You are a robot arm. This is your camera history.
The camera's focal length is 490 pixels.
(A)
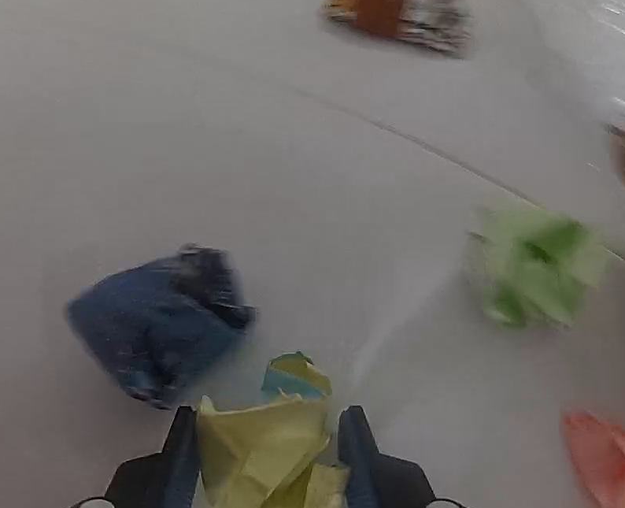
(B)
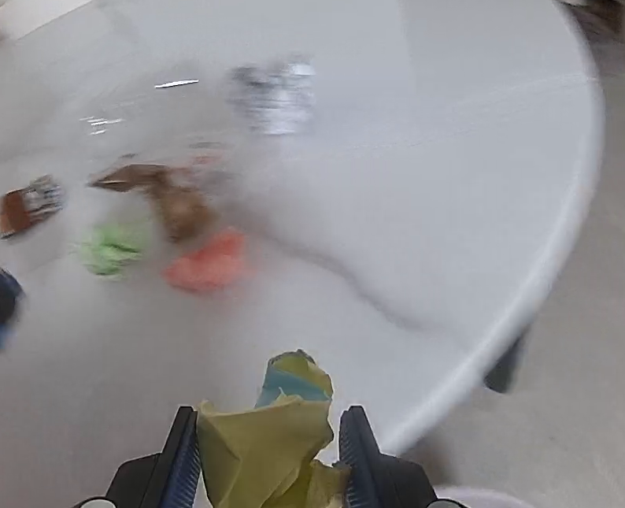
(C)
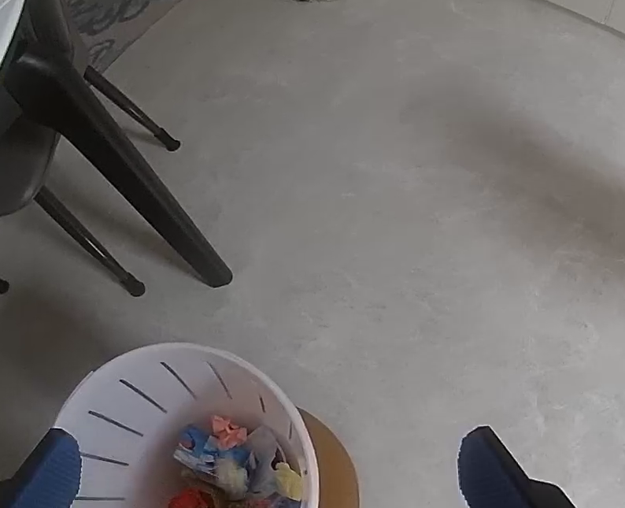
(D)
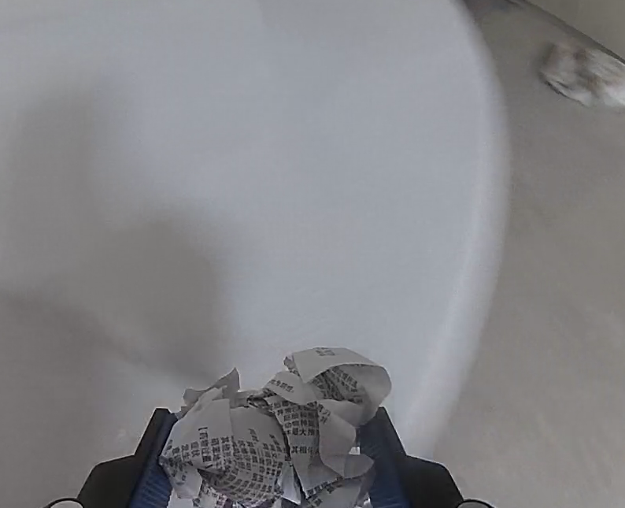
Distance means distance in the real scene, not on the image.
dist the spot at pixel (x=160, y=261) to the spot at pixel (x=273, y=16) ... 0.265m.
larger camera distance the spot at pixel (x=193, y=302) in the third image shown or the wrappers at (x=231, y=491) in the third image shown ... The spot at pixel (x=193, y=302) in the third image shown.
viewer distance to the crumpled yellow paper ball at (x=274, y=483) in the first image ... 0.102m.
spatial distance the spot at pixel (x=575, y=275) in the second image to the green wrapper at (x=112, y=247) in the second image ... 1.097m.
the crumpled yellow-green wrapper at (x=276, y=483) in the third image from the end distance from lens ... 0.107m.
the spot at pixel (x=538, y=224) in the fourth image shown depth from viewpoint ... 1.125m.
